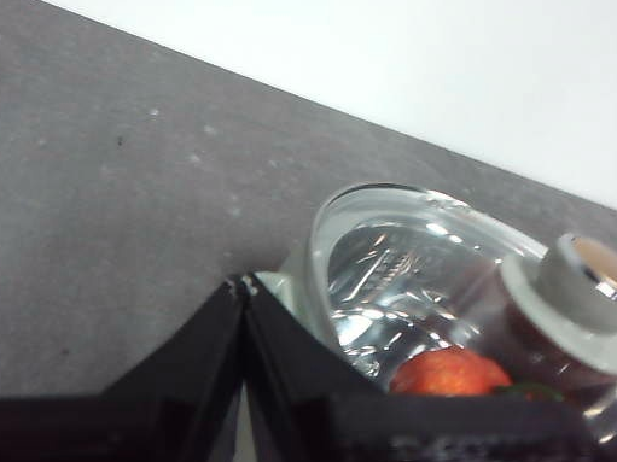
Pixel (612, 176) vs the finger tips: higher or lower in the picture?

Higher.

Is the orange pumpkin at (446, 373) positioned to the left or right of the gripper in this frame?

Right.

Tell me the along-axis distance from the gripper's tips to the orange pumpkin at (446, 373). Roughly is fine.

Approx. 114 millimetres.

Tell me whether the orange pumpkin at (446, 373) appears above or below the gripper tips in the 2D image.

Below.

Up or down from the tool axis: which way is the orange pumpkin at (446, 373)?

Down.

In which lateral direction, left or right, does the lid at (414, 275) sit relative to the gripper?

Right.

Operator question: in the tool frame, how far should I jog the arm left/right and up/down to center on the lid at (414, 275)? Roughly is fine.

Right by 112 millimetres and down by 111 millimetres.

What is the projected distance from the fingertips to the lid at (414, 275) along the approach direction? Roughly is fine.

Approx. 197 millimetres.

